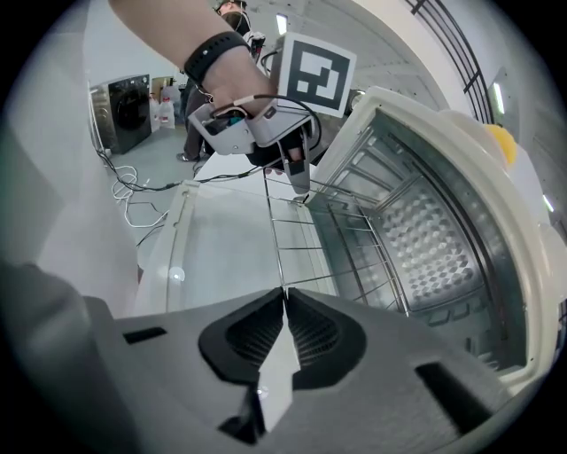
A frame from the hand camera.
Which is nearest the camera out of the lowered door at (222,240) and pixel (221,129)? Pixel (221,129)
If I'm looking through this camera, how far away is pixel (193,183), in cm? 17.9 cm
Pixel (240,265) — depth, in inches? 7.0 in
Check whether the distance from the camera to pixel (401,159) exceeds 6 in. Yes
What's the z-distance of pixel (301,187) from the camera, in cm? 18.6 cm
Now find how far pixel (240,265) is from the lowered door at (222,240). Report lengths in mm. 47 mm
